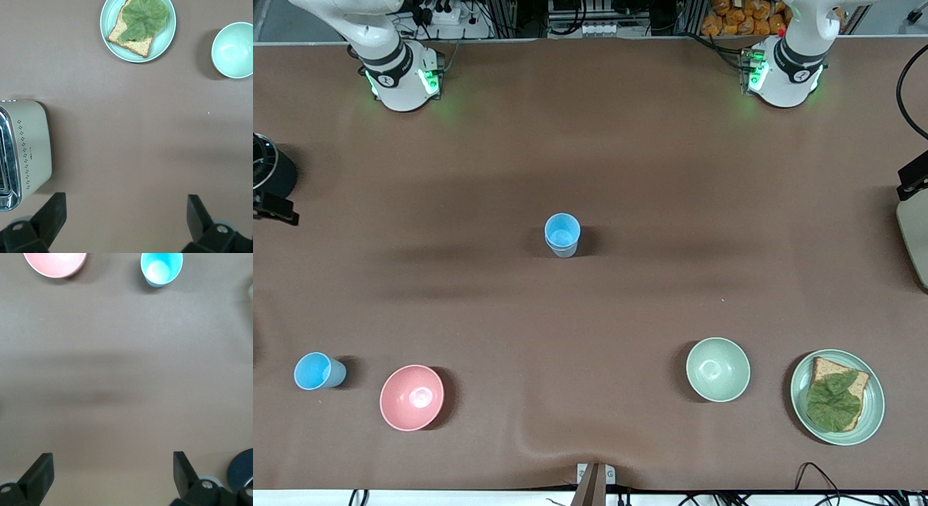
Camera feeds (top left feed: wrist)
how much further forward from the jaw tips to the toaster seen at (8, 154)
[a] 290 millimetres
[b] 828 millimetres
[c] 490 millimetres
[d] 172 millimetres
[a]
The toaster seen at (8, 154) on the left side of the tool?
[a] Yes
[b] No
[a]
